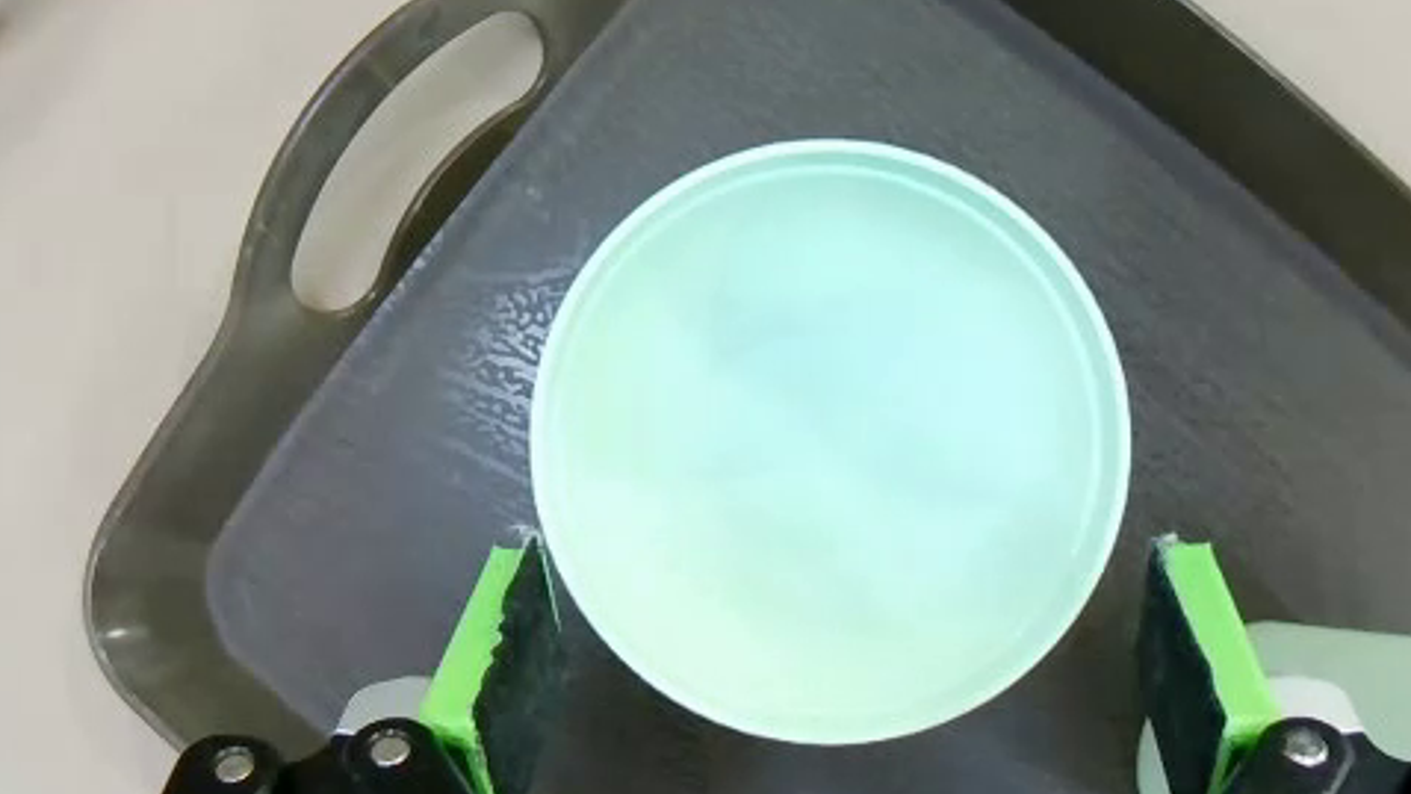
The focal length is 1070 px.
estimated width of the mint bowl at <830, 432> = 4.4in
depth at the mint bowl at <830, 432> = 8.5in
